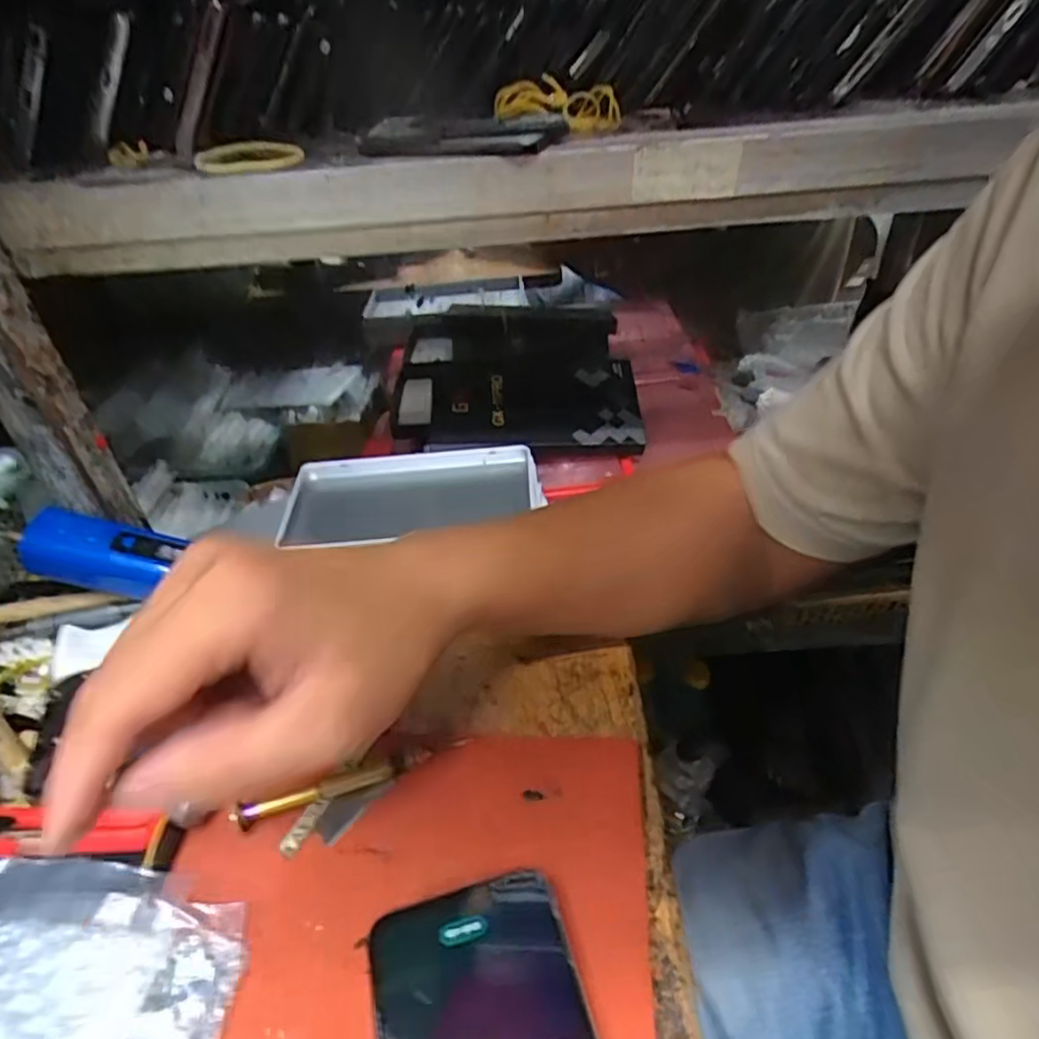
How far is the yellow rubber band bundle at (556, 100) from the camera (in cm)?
32.8
